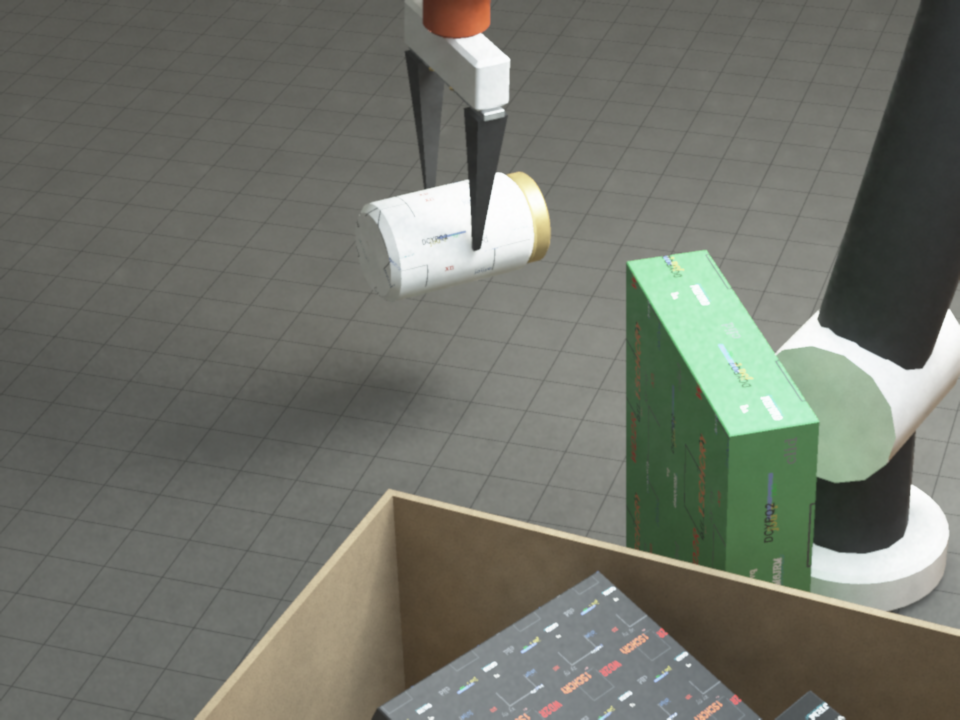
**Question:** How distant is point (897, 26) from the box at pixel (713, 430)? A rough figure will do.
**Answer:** The Euclidean distance from the box at pixel (713, 430) to point (897, 26) measures 4ft.

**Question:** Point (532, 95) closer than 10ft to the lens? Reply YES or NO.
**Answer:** YES.

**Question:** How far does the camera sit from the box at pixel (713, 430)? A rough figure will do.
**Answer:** The range from the camera to the box at pixel (713, 430) is 4ft.

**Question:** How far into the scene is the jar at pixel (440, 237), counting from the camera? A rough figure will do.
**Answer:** The jar at pixel (440, 237) sits 6ft from the camera.

